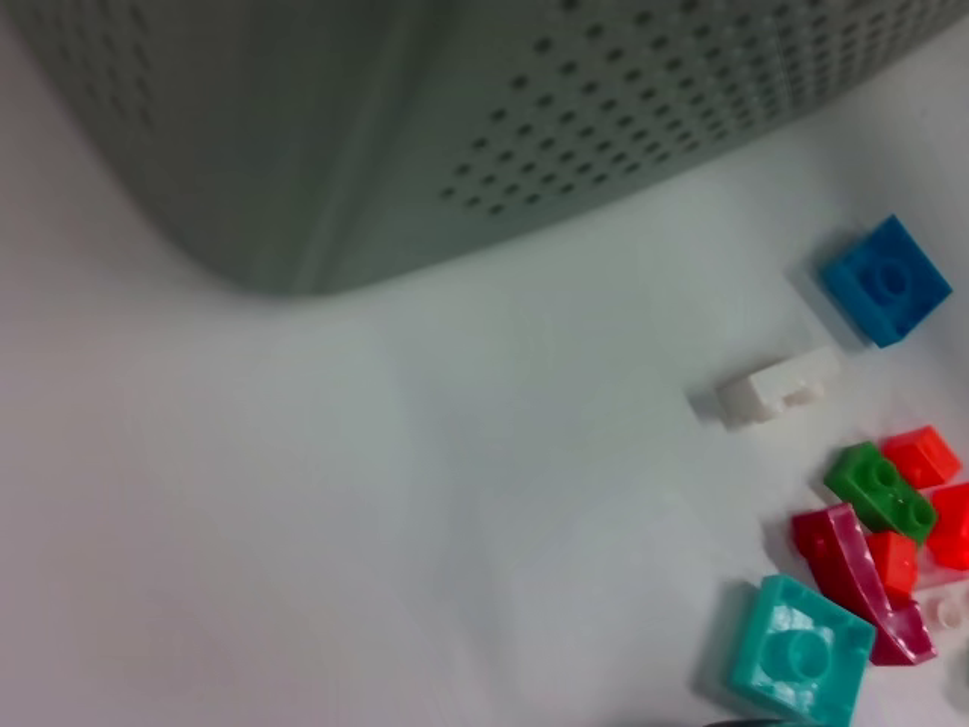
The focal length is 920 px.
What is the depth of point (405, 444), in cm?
23.7
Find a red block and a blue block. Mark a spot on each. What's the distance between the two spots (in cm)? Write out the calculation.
Red block: pixel (919, 453), depth ≈ 27.4 cm
Blue block: pixel (883, 280), depth ≈ 29.5 cm
Difference in the image plane ≈ 5.3 cm
Depth difference = 29.5 - 27.4 = 2.1 cm
Total distance = √(difference in the image plane² + depth difference²) = √(5.3² + 2.1²) = 5.7 cm
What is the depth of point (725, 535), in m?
0.26
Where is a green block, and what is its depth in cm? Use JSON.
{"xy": [863, 477], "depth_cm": 27.1}
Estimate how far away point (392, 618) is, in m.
0.22
